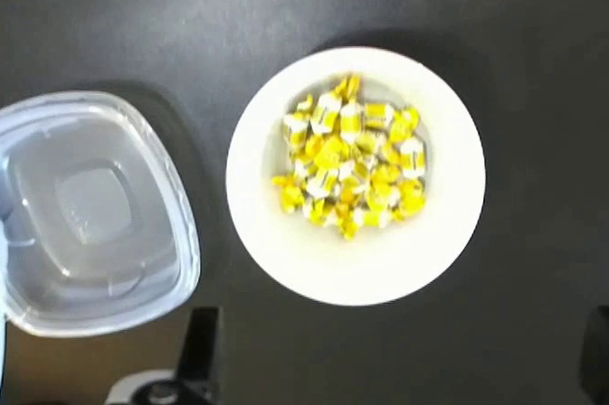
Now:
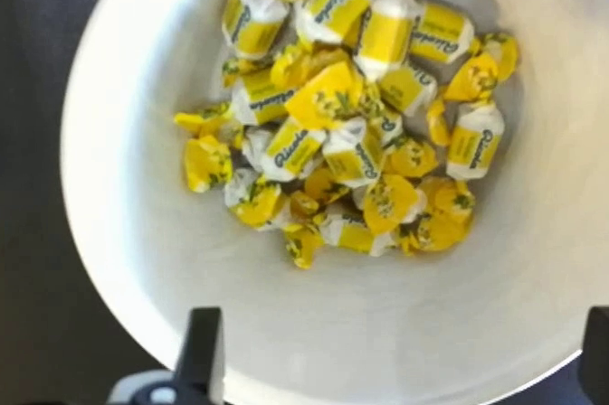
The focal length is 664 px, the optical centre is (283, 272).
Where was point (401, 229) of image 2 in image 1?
[391, 209]
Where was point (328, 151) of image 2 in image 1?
[341, 178]
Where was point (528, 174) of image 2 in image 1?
[440, 165]
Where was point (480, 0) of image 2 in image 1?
[394, 96]
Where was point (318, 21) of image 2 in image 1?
[319, 124]
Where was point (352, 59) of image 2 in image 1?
[339, 136]
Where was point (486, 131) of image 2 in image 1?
[413, 151]
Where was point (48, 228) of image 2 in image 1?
[227, 253]
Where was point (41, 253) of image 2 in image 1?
[225, 268]
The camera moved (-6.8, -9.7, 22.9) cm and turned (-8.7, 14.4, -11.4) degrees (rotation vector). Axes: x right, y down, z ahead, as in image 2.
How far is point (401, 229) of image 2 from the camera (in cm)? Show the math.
Same point in image 1: (391, 209)
Lens distortion: small
Without the rotation = (391, 209) rotated by (8.7, -14.4, 11.4) degrees = (245, 113)
Shift in x = 245 − 401 = -156 px
Pixels from centre = 245 − 283 = -38 px
Depth = (focal length × move right − pixels from centre × move ahead) / shift = (664 × (-6.8) − (-38) × 22.9) / (-156) = (-4515.2 − (-870.2)) / (-156) = -3645 / (-156) = 23.4 cm
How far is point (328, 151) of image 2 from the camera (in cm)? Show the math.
Same point in image 1: (341, 178)
Lens distortion: small
Without the rotation = (341, 178) rotated by (8.7, -14.4, 11.4) degrees = (202, 68)
Shift in x = 202 − 328 = -126 px
Pixels from centre = 202 − 283 = -81 px
Depth = (focal length × move right − pixels from centre × move ahead) / shift = (664 × (-6.8) − (-81) × 22.9) / (-126) = (-4515.2 − (-1854.9)) / (-126) = -2660.3 / (-126) = 21.1 cm
